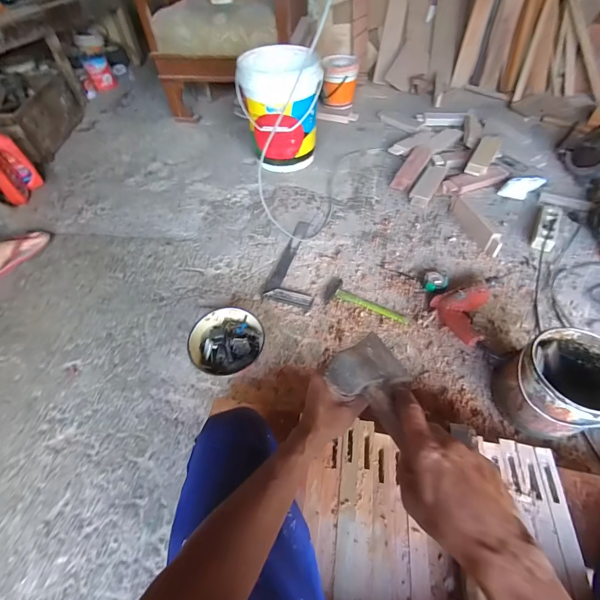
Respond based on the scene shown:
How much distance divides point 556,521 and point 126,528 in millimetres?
758

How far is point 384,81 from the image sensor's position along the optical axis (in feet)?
5.933

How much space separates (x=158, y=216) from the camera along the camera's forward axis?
1.226m

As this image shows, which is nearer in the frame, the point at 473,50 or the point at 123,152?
the point at 123,152

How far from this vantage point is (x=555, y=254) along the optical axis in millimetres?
1001

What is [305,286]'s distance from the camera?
982 millimetres

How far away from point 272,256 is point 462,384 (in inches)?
26.16

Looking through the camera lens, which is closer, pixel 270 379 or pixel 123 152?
pixel 270 379

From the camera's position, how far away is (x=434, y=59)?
5.717 feet

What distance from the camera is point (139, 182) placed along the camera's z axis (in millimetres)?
1370

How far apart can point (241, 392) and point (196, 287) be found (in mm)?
380

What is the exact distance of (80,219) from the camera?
4.020 ft

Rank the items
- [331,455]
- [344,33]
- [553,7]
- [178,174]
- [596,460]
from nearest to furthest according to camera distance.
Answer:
[331,455], [596,460], [178,174], [553,7], [344,33]

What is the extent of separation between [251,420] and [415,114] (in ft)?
5.532

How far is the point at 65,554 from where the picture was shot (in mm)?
596

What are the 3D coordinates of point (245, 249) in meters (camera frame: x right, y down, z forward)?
(-0.185, -0.173, 1.088)

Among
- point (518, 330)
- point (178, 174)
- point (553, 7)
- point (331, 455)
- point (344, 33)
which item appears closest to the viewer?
point (331, 455)

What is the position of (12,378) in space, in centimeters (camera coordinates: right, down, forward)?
(-73.3, 19.9, 81.2)

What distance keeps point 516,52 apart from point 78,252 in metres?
2.226

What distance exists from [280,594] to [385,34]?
95.32 inches

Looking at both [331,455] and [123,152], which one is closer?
[331,455]

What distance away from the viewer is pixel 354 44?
6.073ft

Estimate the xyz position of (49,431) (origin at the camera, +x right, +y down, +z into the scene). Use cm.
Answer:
(-58.0, 30.4, 73.8)
